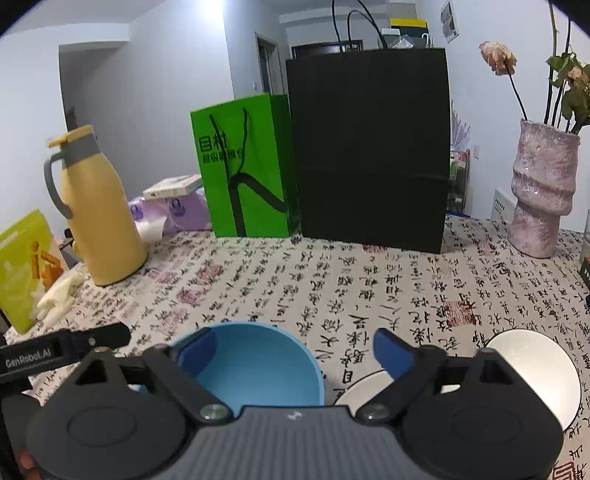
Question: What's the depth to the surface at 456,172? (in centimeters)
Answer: 160.4

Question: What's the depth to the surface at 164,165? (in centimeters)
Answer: 288.2

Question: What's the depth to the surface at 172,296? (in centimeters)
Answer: 40.9

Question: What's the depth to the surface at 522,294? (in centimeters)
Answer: 30.1

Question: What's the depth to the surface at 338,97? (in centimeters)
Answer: 35.7

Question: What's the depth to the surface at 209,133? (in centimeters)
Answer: 45.6

